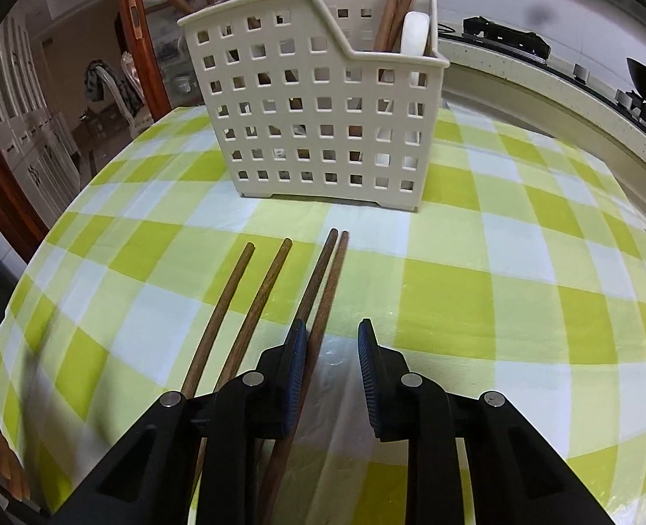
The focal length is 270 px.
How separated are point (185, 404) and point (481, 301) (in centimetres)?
15.1

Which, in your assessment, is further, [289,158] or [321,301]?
[289,158]

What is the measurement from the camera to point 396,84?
4.48 inches

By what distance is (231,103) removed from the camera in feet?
0.467

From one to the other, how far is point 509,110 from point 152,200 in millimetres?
537

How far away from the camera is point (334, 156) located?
167mm

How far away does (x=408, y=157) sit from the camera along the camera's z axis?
14.9 centimetres

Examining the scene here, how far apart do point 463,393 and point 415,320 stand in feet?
0.154

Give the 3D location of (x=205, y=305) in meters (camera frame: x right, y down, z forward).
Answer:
(-0.071, 0.026, 0.153)

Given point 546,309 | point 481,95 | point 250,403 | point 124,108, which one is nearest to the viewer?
point 250,403

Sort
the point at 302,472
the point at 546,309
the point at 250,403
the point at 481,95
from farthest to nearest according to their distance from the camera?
1. the point at 481,95
2. the point at 546,309
3. the point at 302,472
4. the point at 250,403

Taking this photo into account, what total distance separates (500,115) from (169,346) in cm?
55.0

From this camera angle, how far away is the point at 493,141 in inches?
9.90

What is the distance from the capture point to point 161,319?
14.8 cm

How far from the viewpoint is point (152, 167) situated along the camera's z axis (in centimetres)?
28.1

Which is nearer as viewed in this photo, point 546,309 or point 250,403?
point 250,403

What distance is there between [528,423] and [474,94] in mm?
508

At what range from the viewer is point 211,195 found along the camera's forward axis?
0.220m

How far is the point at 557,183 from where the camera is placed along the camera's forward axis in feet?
0.661

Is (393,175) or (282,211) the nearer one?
(393,175)

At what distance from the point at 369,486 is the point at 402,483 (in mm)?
14

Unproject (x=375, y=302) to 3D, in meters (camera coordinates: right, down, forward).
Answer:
(0.028, 0.022, 0.145)

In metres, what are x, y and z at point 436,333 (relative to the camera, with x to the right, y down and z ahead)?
(0.059, 0.037, 0.130)
